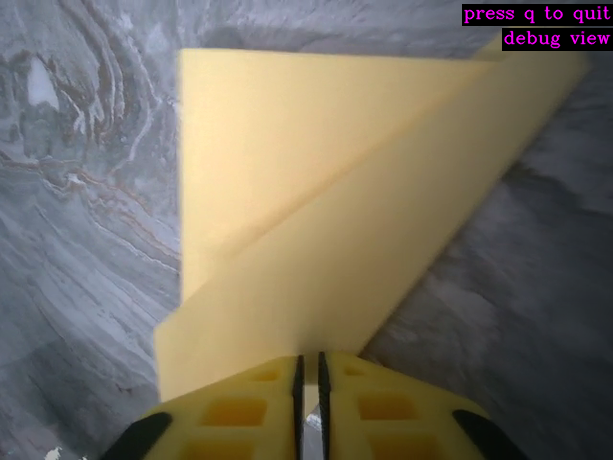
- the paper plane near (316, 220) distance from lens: 0.09 m
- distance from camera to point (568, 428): 0.07 m
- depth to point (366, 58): 0.08 m
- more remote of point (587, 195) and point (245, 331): point (245, 331)
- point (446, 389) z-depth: 0.08 m
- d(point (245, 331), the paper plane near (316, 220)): 0.04 m
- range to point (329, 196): 0.08 m
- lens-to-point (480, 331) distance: 0.08 m
